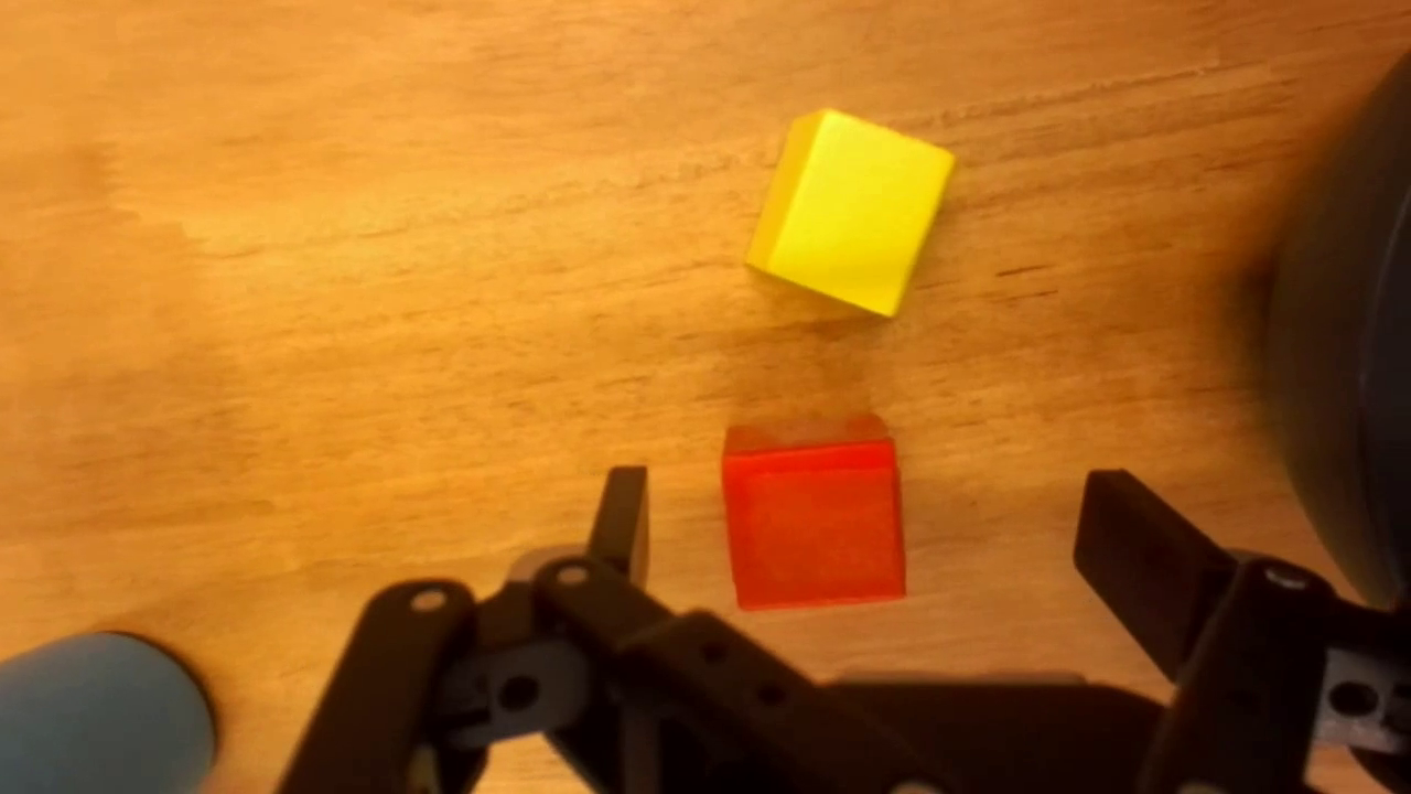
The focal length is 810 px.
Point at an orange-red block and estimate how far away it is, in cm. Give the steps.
Location: (819, 529)
Edge pixels: (805, 419), (820, 606)
Apparent size = sqrt((820 - 805)**2 + (606 - 419)**2) = 188 px
Actual size ~ 4.2 cm
Distance from the camera = focal length * actual size / apparent size = 810 * 4.2 / 188 = 18.1 cm
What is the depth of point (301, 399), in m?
0.20
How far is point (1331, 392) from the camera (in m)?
0.13
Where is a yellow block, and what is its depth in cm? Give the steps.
Location: (854, 215)
Edge pixels: (819, 292), (879, 126)
Apparent size = sqrt((879 - 819)**2 + (292 - 126)**2) = 177 px
Actual size ~ 3.4 cm
Distance from the camera = focal length * actual size / apparent size = 810 * 3.4 / 177 = 15.6 cm
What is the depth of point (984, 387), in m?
0.19
